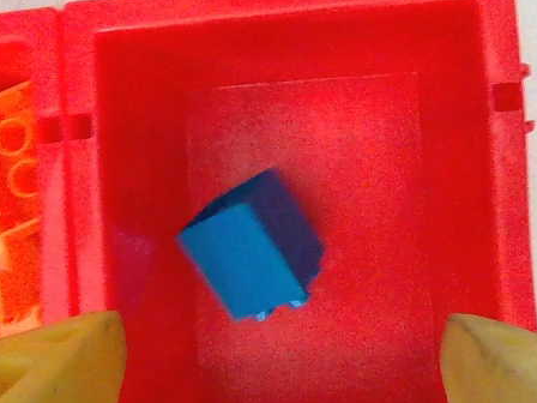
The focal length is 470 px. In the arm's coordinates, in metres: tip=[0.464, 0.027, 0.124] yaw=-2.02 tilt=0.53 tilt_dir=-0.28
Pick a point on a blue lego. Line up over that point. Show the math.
Blue lego: at (253, 245)
Going straight down, the gripper lands at: (299, 285)
Gap right in the picture ≈ -0.015 m
Gap up in the picture ≈ 0.012 m
Picture right, in the arm's axes = (cos(yaw), sin(yaw)) = (cos(-2.02), sin(-2.02)) = (-0.434, -0.901)
Picture up, in the arm's axes = (-sin(yaw), cos(yaw)) = (0.901, -0.434)
Move = gap right · picture right + gap up · picture up = -0.015 · (-0.434, -0.901) + 0.012 · (0.901, -0.434) = (0.017, 0.008) m
Goal = tip + move = (0.464, 0.027) + (0.017, 0.008) = (0.481, 0.035) m
Length of the move = √(0.017² + 0.008²) = 0.019 m
Lined up before the move (within 0.02 m)? 0.019 < 0.02, so yes
